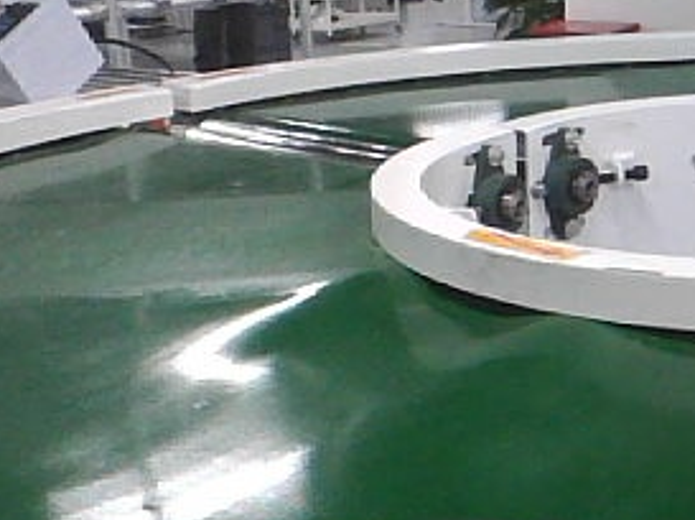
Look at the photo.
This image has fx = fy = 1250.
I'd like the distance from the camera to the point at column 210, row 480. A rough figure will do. roughly 56 cm
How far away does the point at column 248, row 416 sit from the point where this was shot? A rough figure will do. roughly 62 cm
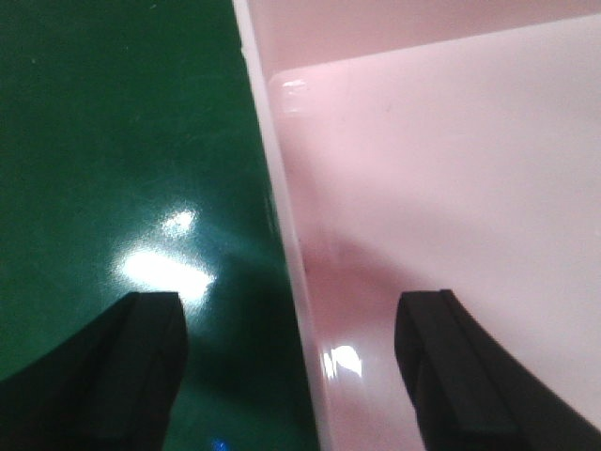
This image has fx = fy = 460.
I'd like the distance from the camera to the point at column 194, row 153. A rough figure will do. roughly 24 cm
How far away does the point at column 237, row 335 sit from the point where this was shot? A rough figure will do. roughly 23 cm
